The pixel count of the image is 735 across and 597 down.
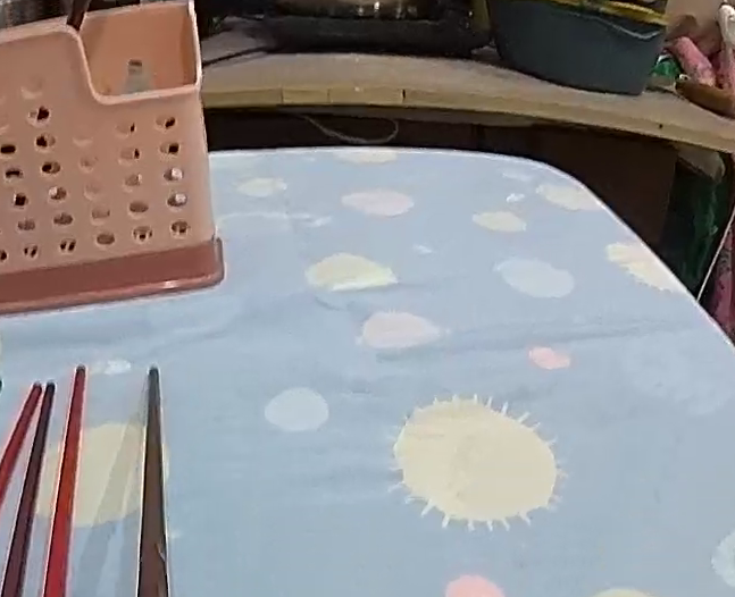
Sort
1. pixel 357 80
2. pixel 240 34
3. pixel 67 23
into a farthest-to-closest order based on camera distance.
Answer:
1. pixel 240 34
2. pixel 357 80
3. pixel 67 23

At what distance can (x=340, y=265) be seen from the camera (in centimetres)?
38.6

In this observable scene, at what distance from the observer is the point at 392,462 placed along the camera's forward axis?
0.251 metres

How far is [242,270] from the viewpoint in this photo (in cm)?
37.6

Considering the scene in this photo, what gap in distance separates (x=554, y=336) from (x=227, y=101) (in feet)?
1.457

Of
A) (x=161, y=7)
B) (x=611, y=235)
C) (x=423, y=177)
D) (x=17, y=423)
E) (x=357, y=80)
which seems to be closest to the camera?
(x=17, y=423)

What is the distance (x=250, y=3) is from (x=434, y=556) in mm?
1193

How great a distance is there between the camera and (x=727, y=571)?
0.216 meters

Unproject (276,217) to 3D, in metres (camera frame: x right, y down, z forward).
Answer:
(-0.055, -0.052, 0.448)

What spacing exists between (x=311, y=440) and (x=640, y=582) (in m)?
0.130

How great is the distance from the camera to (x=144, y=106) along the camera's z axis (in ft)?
1.034

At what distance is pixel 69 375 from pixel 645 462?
0.807ft

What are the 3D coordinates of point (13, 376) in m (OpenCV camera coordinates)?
(-0.157, 0.031, 0.286)

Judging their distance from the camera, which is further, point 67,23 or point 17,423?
point 67,23

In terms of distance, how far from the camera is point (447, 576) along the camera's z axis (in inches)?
8.15

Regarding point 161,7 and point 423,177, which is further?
point 423,177

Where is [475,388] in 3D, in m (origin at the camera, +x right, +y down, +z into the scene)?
(0.045, 0.036, 0.293)

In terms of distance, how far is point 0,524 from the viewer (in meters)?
0.209

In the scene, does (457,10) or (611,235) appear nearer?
(611,235)

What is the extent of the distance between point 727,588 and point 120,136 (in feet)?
1.033

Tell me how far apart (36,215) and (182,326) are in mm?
95

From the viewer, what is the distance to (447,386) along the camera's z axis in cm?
29.3

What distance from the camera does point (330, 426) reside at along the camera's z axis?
26.6 centimetres
